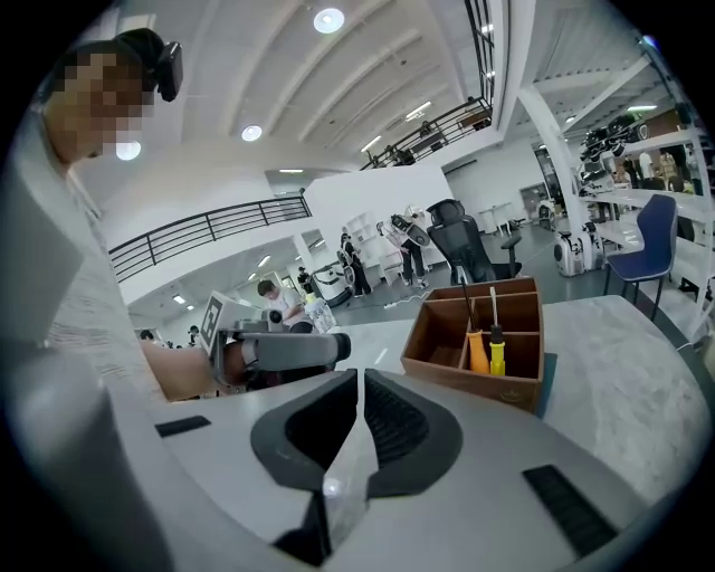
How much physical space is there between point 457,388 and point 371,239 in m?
4.00

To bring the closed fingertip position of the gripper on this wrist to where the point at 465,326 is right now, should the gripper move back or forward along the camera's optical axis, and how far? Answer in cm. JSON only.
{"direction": "forward", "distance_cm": 15.5}

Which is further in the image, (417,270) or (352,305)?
(352,305)

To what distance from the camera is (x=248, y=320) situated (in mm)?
171

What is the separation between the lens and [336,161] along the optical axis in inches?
202.26

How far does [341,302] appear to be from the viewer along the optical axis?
418.9cm

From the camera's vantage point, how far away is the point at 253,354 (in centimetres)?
13.5

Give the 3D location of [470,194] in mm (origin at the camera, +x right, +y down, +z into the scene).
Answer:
(3053, -2586, 3890)

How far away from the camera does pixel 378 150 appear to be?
4577 mm

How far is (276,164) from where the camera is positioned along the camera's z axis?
13.491 ft

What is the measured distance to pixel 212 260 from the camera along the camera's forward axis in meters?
2.99

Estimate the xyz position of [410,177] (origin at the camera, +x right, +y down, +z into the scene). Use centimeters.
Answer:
(102.8, -232.2, 311.0)

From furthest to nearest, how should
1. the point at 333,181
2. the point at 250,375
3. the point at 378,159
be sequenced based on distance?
the point at 378,159 > the point at 333,181 > the point at 250,375

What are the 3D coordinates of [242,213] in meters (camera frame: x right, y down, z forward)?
(-2.980, -1.844, 3.529)

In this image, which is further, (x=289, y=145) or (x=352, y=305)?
(x=289, y=145)

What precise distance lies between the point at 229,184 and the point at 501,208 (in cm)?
721.1

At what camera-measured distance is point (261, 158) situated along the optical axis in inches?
150.06

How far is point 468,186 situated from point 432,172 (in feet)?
6.01

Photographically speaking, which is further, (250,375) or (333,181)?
(333,181)

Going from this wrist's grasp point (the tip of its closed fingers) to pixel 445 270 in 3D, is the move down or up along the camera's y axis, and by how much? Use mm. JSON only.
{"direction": "up", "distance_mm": 383}

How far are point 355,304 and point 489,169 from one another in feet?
16.59

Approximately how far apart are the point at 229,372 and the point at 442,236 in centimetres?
143.5

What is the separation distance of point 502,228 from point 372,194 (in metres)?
3.64

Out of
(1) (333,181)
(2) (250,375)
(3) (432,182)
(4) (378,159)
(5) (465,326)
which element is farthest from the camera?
(4) (378,159)

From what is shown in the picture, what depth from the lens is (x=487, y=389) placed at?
15.6cm

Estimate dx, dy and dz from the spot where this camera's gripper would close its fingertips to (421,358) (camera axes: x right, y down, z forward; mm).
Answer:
(118, 78, 183)

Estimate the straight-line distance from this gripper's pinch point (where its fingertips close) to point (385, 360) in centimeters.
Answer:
41.2
